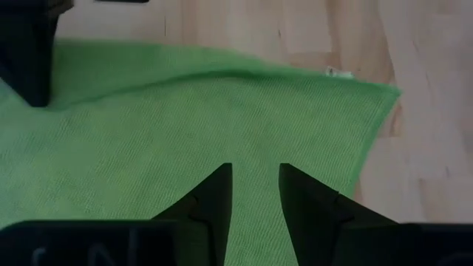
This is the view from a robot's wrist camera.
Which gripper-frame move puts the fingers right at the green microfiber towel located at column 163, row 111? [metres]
0.070 m left, then 0.008 m up, then 0.089 m forward

